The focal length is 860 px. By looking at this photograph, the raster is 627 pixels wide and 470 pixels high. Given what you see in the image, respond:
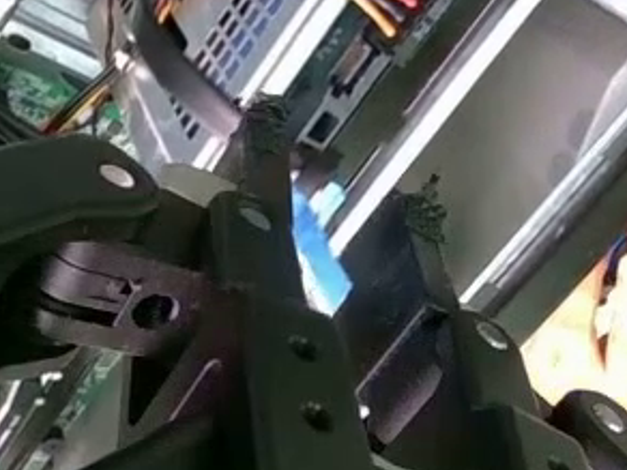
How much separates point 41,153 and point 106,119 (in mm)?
181

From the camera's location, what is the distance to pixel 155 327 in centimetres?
11.0

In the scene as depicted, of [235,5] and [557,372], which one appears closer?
[235,5]

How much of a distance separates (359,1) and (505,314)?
9.9cm

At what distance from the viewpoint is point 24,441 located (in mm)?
410

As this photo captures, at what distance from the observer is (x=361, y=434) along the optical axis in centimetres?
8.3

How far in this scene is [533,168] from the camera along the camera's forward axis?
26.1 cm

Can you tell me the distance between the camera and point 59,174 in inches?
3.98

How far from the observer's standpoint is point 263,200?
0.407ft

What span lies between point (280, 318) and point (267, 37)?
0.426 feet

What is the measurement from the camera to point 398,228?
14.6 cm

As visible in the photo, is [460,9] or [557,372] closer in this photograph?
[460,9]

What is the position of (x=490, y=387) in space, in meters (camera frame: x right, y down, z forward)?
(0.023, 0.020, 0.113)

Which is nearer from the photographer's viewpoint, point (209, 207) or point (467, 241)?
point (209, 207)

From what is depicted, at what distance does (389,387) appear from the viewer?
131 mm

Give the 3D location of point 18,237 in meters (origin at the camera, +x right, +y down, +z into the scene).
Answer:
(-0.031, 0.000, 0.089)

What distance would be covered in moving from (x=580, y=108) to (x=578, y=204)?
3.9cm
